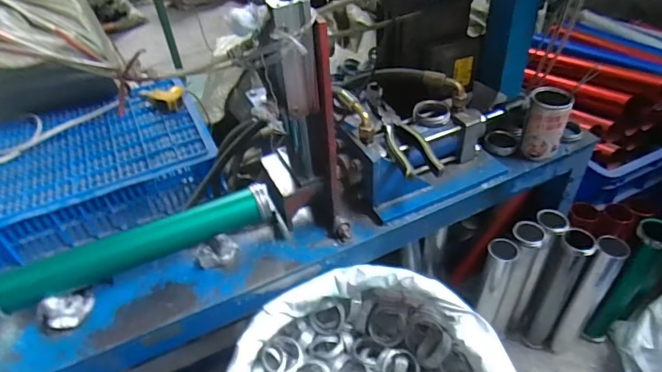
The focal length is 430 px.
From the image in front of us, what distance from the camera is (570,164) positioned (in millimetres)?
794

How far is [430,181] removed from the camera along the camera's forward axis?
27.48 inches

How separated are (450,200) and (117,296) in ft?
1.685

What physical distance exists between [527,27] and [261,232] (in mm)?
558

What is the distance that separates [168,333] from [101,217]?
1.738 ft

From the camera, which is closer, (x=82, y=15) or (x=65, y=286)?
(x=65, y=286)

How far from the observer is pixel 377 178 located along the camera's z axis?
2.087 ft

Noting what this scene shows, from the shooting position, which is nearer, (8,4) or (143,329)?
(143,329)

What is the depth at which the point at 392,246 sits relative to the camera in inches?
27.17

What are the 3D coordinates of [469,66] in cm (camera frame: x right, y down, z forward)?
(26.3, -22.7, 81.7)

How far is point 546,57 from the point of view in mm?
927

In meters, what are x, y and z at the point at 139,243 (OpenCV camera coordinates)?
(-0.261, 0.078, 0.587)

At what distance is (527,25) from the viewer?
0.722m

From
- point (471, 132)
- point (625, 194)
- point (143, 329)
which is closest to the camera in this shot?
point (143, 329)

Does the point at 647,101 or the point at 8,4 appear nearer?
the point at 647,101

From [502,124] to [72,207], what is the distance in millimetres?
888

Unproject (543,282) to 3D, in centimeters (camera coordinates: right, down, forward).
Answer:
(43.9, 20.0, 88.9)

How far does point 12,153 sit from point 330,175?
0.893m

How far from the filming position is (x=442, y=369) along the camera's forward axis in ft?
2.083

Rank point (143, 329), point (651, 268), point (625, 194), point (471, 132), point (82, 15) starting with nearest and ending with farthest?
point (143, 329)
point (471, 132)
point (651, 268)
point (625, 194)
point (82, 15)

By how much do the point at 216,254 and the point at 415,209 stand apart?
309 millimetres

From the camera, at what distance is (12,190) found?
0.956 meters

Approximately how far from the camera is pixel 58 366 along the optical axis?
1.713ft
